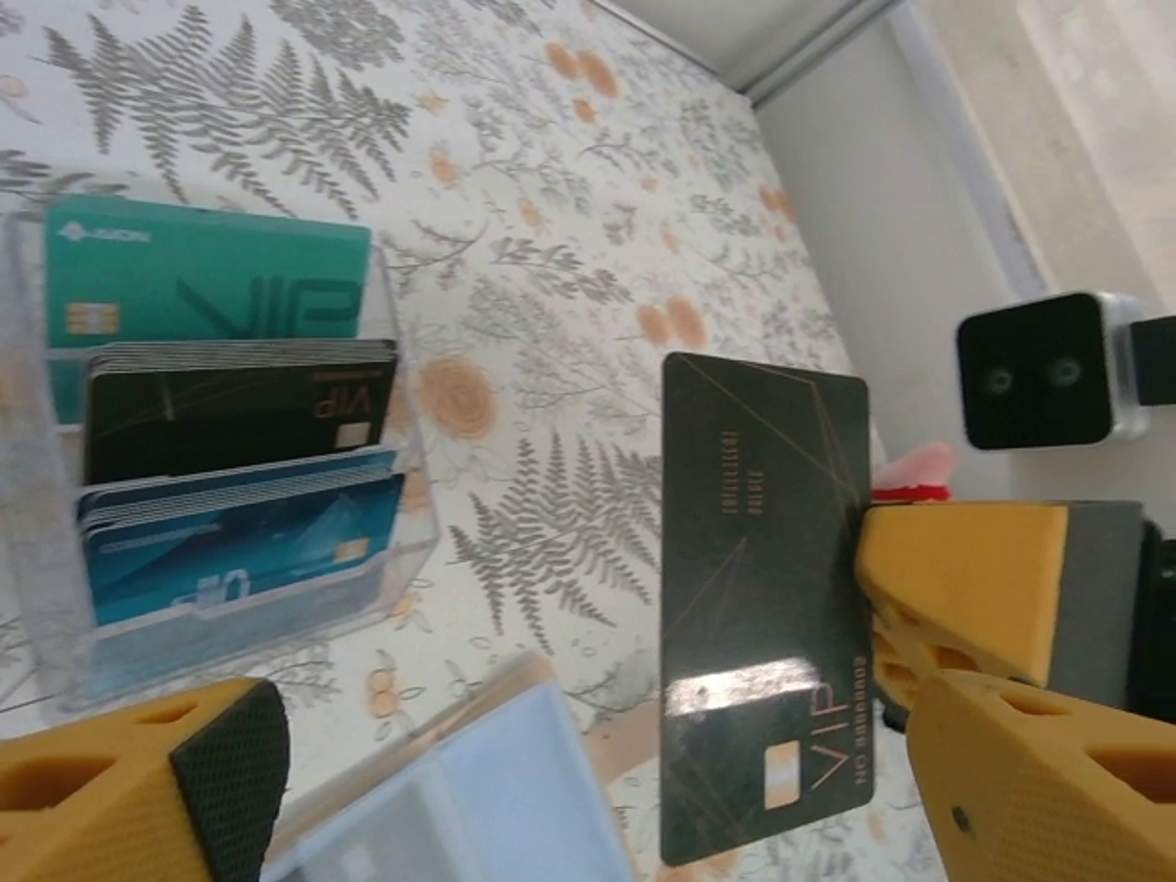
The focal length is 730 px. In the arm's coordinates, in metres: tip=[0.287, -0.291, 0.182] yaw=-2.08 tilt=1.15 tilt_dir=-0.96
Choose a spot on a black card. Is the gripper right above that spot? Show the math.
Black card: at (763, 607)
Spot straight below the gripper: (176, 792)
Error right in the image ~ 0.044 m
Error up in the image ~ 0.022 m
Image right, in the arm's axes = (cos(yaw), sin(yaw)) = (cos(-2.08), sin(-2.08)) = (-0.487, -0.873)
Image up, in the arm's axes = (-sin(yaw), cos(yaw)) = (0.873, -0.487)
Move = error right * image right + error up * image up = 0.044 * (-0.487, -0.873) + 0.022 * (0.873, -0.487) = (-0.002, -0.049) m
New position = tip + move = (0.287, -0.291) + (-0.002, -0.049) = (0.285, -0.340) m
Length of the move = sqrt((-0.002)**2 + (-0.049)**2) = 0.049 m
Lined up (within 0.02 m)? 0.049 >= 0.02, so no
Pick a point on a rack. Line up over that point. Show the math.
Rack: at (46, 625)
Spot straight below the gripper: (176, 792)
Error right in the image ~ -0.044 m
Error up in the image ~ 0.038 m
Image right, in the arm's axes = (cos(yaw), sin(yaw)) = (cos(-2.08), sin(-2.08)) = (-0.487, -0.873)
Image up, in the arm's axes = (-sin(yaw), cos(yaw)) = (0.873, -0.487)
Move = error right * image right + error up * image up = -0.044 * (-0.487, -0.873) + 0.038 * (0.873, -0.487) = (0.055, 0.020) m
New position = tip + move = (0.287, -0.291) + (0.055, 0.020) = (0.342, -0.271) m
Length of the move = sqrt(0.055**2 + 0.020**2) = 0.059 m
Lined up already (within 0.02 m)? 0.059 >= 0.02, so no
